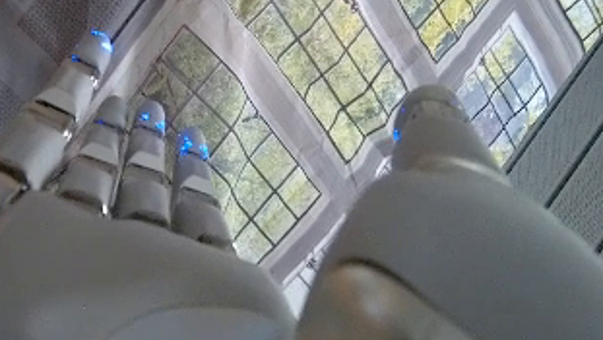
**Question:** what is distance between the spot at pixel [8, 70] and the spot at pixel [225, 34]
Use centimeters. Just the number.
**Answer:** 31.4

**Question:** what is distance between the spot at pixel [177, 123] and the spot at pixel [313, 12]
Use centimeters. Just the number.
**Answer:** 25.5

**Question:** what is distance between the spot at pixel [557, 43] and the spot at pixel [497, 70]
Use centimeters. Just the number.
**Answer:** 15.0

**Question:** What's the depth of the spot at pixel [402, 80] in this frame? Use centimeters. Just the number.
**Answer:** 77.3

**Question:** Compute the depth of the spot at pixel [313, 12] in camera coordinates. Use centimeters. Just the number.
**Answer:** 64.8

